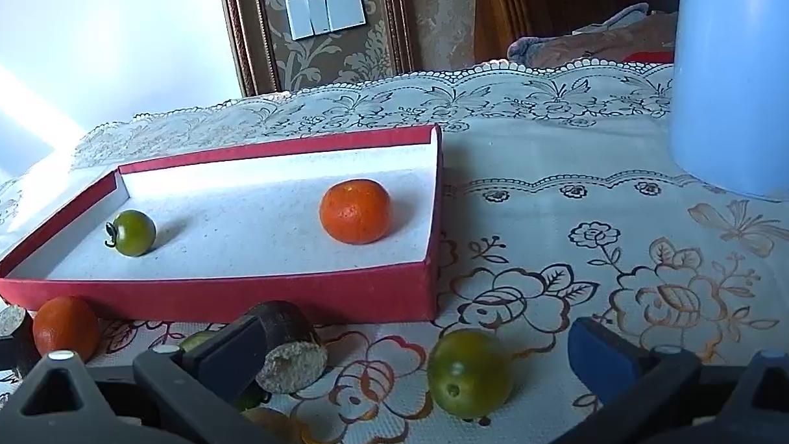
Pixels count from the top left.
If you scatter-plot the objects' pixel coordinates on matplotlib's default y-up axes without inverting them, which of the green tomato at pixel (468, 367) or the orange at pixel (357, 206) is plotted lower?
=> the orange
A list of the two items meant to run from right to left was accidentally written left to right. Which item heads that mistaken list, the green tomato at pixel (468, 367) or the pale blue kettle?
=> the green tomato
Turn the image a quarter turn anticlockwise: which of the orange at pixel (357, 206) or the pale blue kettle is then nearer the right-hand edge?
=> the orange
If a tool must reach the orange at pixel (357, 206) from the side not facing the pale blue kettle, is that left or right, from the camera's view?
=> left
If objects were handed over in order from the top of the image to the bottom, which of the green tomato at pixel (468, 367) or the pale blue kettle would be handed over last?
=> the green tomato
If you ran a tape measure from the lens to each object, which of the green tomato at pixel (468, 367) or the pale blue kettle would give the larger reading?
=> the pale blue kettle
